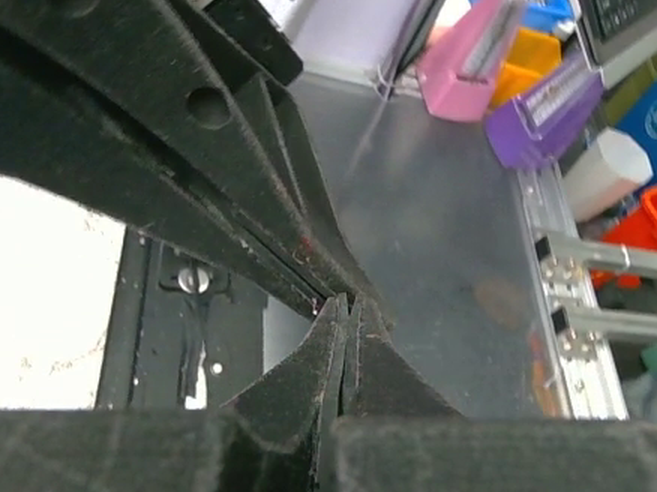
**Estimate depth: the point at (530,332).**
74.0 cm

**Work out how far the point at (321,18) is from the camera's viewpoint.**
79.8 cm

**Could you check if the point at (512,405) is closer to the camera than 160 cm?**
yes

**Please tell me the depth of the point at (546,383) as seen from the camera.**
71.1 cm

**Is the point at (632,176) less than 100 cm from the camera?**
no

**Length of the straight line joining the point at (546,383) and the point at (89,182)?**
69.6 cm

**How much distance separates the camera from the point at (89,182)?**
12.1 cm

